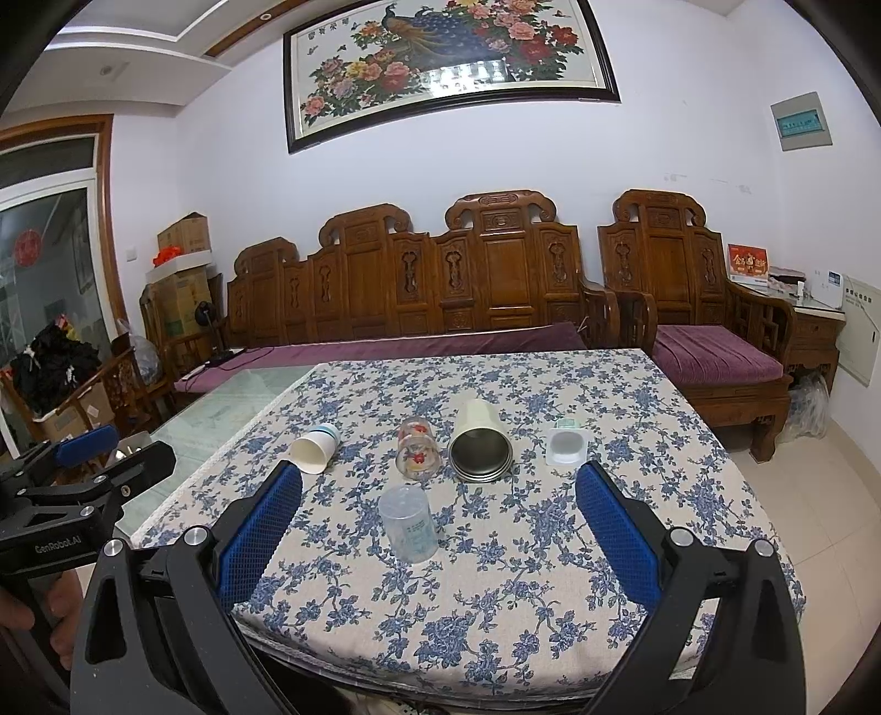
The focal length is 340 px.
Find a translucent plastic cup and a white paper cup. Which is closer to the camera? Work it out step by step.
Translucent plastic cup: pixel (405, 510), depth ≈ 33.9 cm
White paper cup: pixel (310, 450), depth ≈ 52.7 cm
Compare the depths: 33.9 < 52.7
Closer: translucent plastic cup
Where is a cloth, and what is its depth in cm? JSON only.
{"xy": [518, 611], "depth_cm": 27.4}
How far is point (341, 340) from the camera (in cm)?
176.3
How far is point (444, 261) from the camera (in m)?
1.57
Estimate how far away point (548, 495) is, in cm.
42.8
